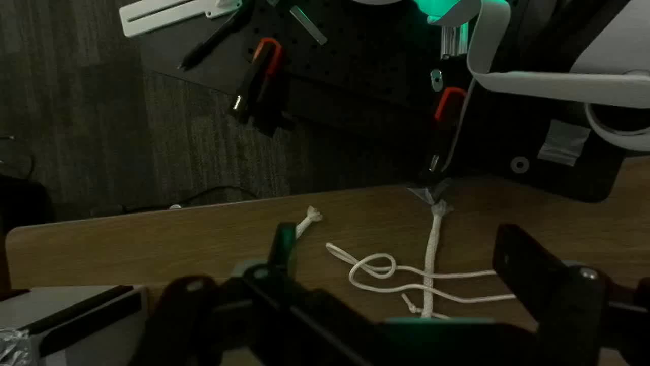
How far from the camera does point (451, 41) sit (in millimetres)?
413

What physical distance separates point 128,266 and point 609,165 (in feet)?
2.349

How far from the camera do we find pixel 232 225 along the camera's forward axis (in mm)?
605

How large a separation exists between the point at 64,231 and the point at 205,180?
29.88 inches

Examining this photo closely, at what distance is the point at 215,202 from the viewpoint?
1421mm

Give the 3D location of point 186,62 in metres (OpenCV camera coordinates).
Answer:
(-0.188, -0.165, 0.501)

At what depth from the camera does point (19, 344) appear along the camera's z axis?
42.9cm

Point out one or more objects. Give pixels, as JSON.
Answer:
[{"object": "thick rope", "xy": [430, 254]}]

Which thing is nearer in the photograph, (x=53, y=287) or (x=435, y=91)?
(x=435, y=91)

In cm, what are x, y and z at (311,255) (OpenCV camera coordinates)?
(-2.4, 10.9, 57.7)

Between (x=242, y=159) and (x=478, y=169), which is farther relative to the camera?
(x=242, y=159)

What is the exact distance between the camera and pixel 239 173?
1.400 metres

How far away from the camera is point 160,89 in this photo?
145.5 centimetres

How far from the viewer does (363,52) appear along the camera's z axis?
449mm

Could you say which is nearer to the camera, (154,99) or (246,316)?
(246,316)

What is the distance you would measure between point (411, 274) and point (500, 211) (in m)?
0.154

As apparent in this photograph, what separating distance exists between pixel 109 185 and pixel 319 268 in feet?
4.228

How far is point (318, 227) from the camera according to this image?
57.4 centimetres
